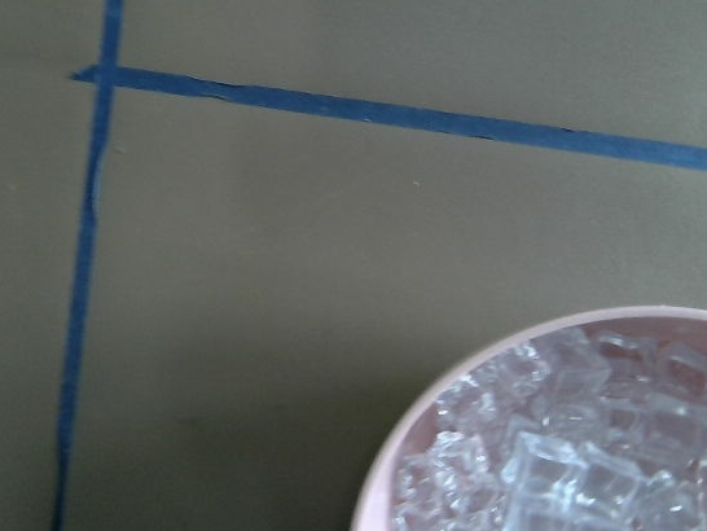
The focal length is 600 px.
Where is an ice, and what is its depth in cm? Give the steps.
Pixel: (689, 374)
Edge pixels: (678, 396), (698, 352)
Size in the image = √((698 - 678)² + (396 - 352)²) = 48 px
Actual size ≈ 1.9 cm
Distance from the camera = focal length · actual size / size in the image = 600 · 1.9 / 48 = 23.8 cm
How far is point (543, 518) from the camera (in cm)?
24.7
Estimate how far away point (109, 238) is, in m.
0.318
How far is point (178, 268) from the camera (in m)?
0.314
